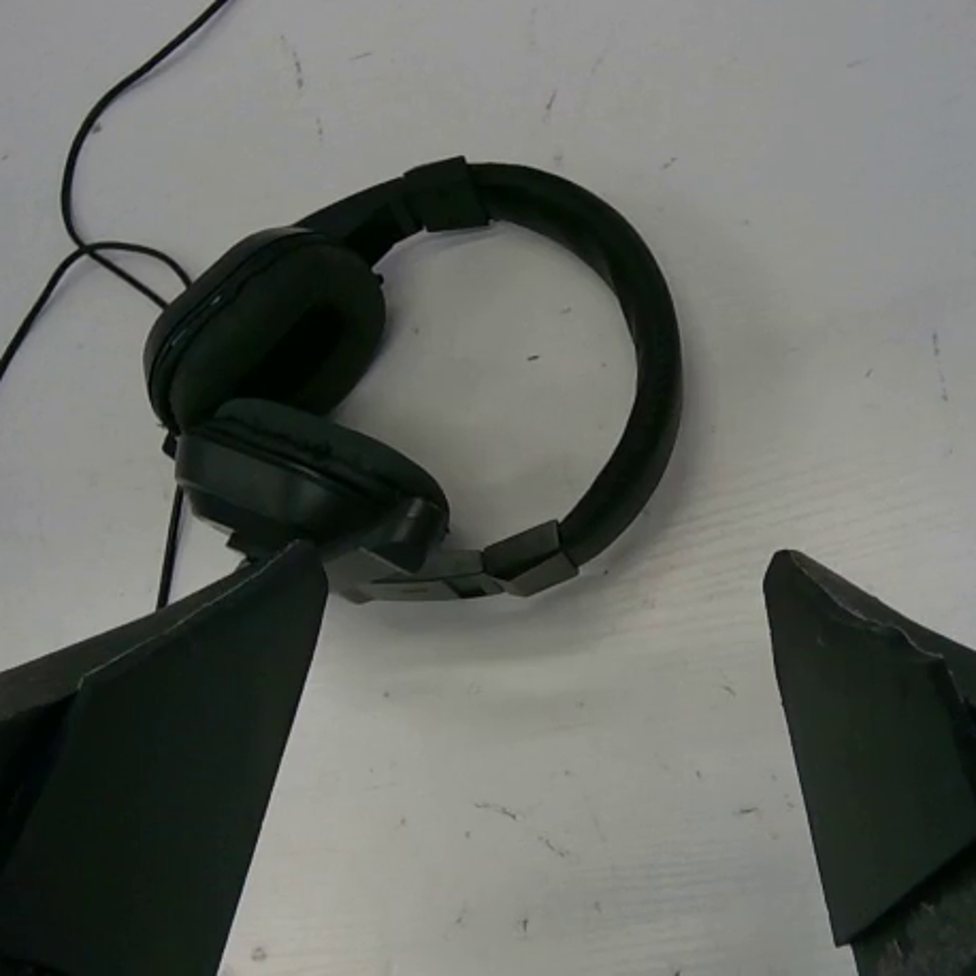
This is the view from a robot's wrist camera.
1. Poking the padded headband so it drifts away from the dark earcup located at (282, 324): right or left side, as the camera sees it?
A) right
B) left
B
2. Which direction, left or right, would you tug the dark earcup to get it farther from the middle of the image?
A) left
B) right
A
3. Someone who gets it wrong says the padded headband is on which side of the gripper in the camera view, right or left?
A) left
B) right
B
